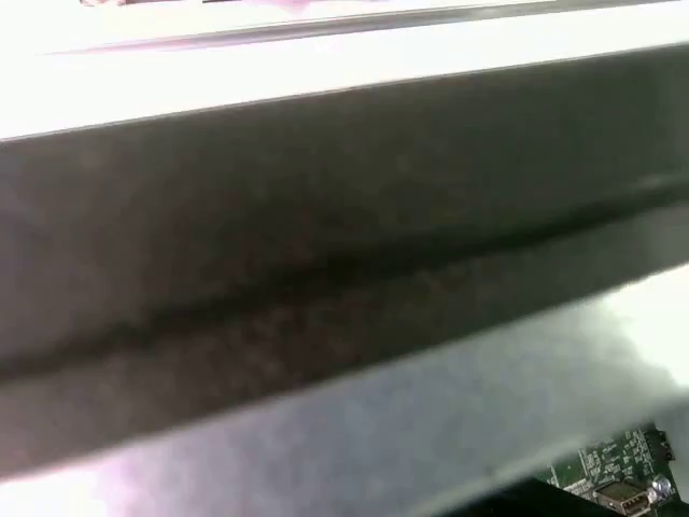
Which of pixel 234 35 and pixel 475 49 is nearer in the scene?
pixel 234 35

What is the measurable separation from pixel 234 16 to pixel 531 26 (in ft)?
0.53

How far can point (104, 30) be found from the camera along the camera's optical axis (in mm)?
188

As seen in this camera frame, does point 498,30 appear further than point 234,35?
Yes

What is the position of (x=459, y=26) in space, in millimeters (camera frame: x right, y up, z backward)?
(63, 128, -228)

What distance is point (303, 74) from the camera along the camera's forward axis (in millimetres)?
202

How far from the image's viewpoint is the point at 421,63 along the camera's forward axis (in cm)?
21.8

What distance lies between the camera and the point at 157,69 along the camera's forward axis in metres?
0.19

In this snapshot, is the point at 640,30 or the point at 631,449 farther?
the point at 640,30

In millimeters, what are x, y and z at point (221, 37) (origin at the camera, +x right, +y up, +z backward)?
(-58, 108, -200)

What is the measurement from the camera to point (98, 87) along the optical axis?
0.596 ft

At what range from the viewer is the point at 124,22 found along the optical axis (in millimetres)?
191

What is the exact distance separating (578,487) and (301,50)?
0.775 feet

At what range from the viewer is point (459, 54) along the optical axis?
0.733ft

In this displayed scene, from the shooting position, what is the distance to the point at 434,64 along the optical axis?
8.62 inches

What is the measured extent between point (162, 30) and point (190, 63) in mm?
21

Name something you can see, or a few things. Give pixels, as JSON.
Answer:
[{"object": "case wall", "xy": [345, 215]}]

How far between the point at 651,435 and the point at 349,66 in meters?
0.23
